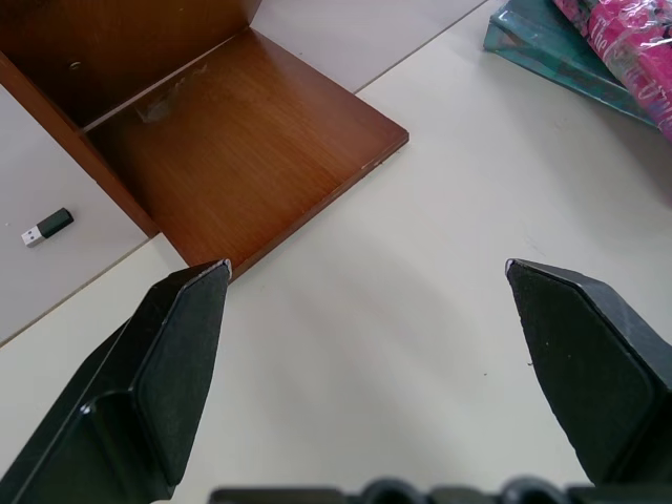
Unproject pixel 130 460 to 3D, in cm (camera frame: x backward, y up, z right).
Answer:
(-6.2, -3.1, -3.1)

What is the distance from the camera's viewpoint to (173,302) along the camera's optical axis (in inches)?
2.81

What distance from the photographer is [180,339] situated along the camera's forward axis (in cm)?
7.2

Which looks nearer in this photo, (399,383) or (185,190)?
(399,383)

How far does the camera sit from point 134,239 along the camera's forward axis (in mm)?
272

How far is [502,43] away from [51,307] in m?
0.357

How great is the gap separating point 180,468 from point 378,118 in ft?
0.843

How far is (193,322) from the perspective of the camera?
78 millimetres

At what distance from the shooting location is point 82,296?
0.849 ft

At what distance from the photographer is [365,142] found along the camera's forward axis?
276 mm

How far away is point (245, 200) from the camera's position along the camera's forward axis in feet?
0.875

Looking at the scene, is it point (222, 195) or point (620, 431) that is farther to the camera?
point (222, 195)

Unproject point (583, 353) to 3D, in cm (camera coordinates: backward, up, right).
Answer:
(-7.3, -1.8, 4.4)

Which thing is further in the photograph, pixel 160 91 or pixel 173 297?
pixel 160 91

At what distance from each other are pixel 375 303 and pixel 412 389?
1.95 inches

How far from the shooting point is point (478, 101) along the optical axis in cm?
29.7

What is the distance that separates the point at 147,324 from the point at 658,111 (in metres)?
0.273

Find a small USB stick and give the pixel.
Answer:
(47, 225)
